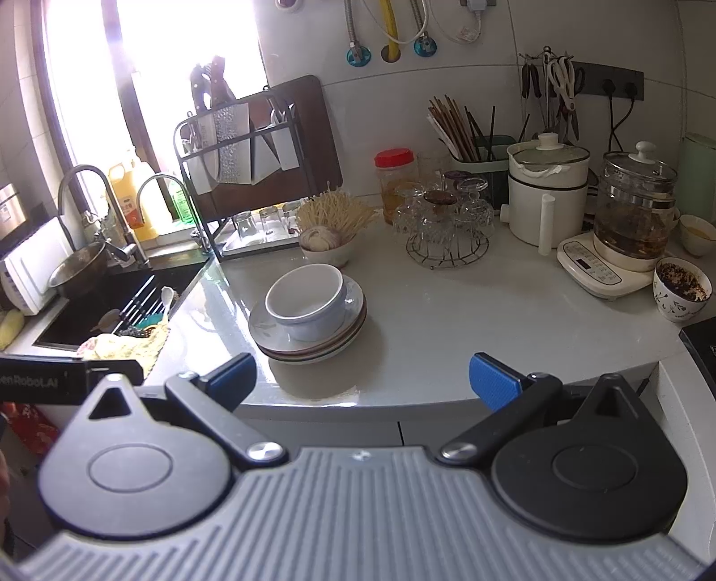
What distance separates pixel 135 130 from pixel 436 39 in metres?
1.008

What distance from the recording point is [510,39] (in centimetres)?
58.6

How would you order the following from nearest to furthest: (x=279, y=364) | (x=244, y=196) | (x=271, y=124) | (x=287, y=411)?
(x=287, y=411) → (x=279, y=364) → (x=271, y=124) → (x=244, y=196)

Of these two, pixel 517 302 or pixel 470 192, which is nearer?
pixel 517 302

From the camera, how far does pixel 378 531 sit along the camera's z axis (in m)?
0.037

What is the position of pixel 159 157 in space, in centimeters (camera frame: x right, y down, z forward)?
(-70.4, -40.9, 94.1)

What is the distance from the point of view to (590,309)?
0.438 meters

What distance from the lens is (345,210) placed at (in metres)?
0.664

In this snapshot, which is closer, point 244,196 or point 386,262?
point 386,262

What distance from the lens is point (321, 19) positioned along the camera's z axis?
606 millimetres

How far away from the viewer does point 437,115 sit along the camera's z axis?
644 mm

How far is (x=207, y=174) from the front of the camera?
2.263 feet

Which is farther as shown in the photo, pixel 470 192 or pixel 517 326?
pixel 470 192

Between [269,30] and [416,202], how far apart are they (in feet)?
1.873

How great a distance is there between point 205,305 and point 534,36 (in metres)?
1.004

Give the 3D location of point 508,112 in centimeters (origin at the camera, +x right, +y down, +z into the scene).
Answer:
(36.1, -40.3, 69.4)

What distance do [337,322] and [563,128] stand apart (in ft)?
2.155

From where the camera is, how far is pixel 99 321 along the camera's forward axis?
0.993 metres

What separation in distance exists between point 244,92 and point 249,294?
0.532m

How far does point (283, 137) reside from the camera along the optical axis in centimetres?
64.5

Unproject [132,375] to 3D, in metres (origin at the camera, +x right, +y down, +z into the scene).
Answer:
(-0.140, 0.061, 0.159)

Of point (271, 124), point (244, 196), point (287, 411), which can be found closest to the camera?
point (287, 411)

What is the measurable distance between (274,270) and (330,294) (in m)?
0.261
